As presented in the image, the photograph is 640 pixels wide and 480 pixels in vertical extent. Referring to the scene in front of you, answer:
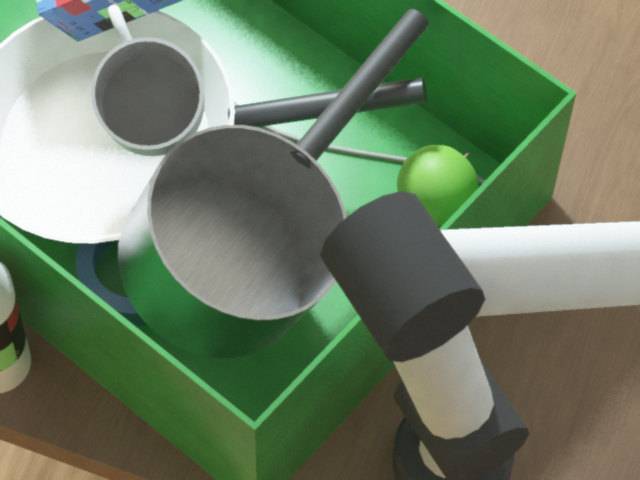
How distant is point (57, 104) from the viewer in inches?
70.07

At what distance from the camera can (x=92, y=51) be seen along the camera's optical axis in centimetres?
180.0

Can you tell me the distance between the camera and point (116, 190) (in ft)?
5.702

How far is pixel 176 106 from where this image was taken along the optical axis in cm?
167.2

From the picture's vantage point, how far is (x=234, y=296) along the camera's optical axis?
1.653 metres

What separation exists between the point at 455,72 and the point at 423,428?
0.351 m

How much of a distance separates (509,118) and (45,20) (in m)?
0.423

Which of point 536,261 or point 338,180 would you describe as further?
point 338,180

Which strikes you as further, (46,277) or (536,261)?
(46,277)

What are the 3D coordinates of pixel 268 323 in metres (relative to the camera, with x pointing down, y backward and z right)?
(0.066, -1.561, -0.041)

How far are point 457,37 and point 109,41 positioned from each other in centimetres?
32.4

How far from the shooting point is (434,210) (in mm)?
1701

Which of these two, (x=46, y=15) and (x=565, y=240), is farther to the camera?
(x=46, y=15)

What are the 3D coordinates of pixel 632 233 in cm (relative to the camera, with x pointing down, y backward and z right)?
(-0.4, -136.7, 21.5)

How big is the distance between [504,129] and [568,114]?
0.340ft

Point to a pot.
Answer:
(243, 224)

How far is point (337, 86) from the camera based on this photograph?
1.834 m

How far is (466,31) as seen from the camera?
1.678 meters
